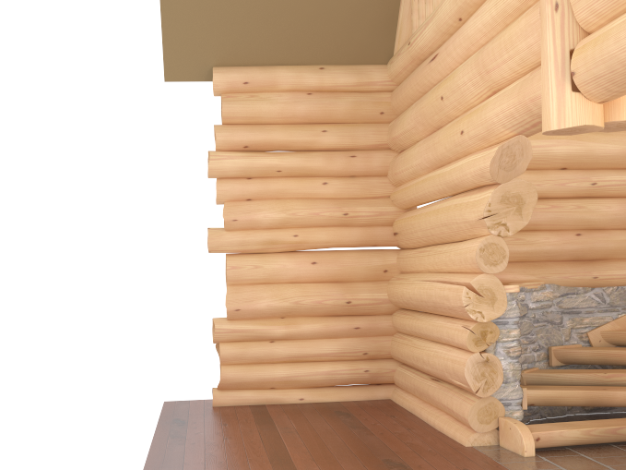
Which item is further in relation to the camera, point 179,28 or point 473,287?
point 179,28

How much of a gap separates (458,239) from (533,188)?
1.31m

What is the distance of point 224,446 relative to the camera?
7.97 m

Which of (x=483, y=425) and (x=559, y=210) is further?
(x=559, y=210)

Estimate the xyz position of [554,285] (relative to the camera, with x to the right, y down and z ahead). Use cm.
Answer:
(269, 57, 918)

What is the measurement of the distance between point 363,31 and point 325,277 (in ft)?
10.5

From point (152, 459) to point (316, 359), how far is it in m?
3.57

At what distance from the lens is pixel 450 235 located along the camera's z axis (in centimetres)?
859

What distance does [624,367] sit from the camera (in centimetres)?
928

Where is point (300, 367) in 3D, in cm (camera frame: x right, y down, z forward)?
(-17, 172, 1059)

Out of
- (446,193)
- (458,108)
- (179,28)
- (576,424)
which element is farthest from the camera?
(179,28)

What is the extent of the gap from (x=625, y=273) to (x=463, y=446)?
302 cm

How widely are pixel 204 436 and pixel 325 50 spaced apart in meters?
5.17

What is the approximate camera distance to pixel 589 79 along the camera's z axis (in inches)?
209

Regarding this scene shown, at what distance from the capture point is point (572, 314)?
365 inches

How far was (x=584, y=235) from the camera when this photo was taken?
9.20 meters

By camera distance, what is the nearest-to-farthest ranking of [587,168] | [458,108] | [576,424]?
[576,424], [458,108], [587,168]

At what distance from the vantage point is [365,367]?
10.7 metres

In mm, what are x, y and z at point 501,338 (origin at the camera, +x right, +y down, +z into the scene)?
(1787, 984, 7800)

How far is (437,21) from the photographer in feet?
28.3

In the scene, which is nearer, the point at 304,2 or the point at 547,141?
the point at 547,141

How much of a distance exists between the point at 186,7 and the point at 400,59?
270cm

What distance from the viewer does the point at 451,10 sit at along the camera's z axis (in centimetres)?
819
